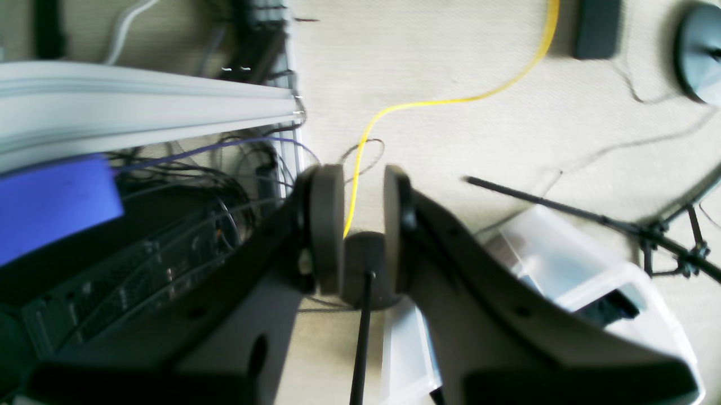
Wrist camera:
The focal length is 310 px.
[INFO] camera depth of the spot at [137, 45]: 686 millimeters
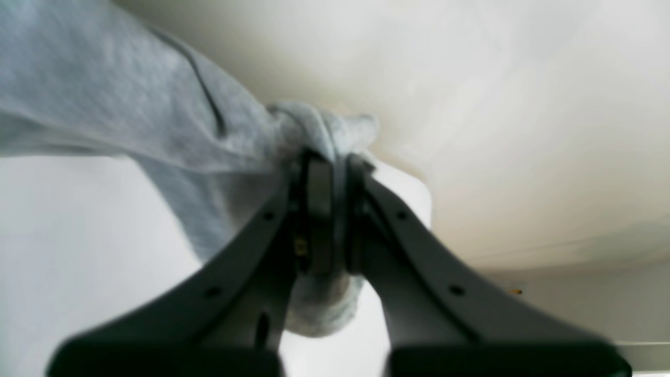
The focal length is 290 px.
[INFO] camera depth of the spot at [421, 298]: 63 millimeters
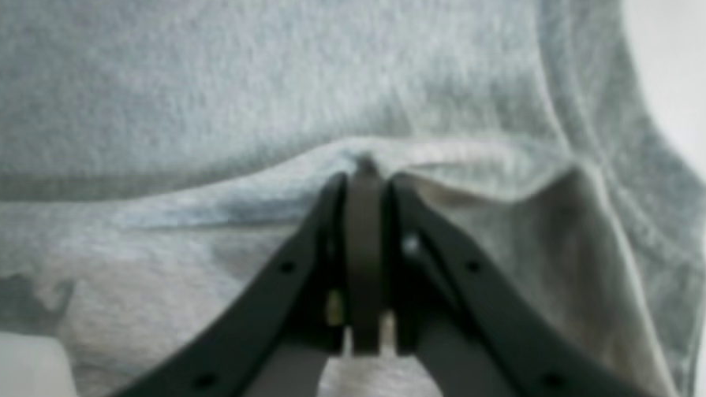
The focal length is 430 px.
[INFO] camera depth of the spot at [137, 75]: 232 millimeters
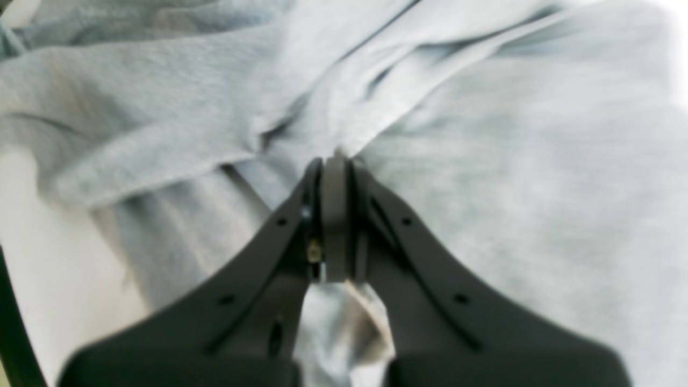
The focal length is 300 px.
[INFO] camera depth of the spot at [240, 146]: 205 millimeters
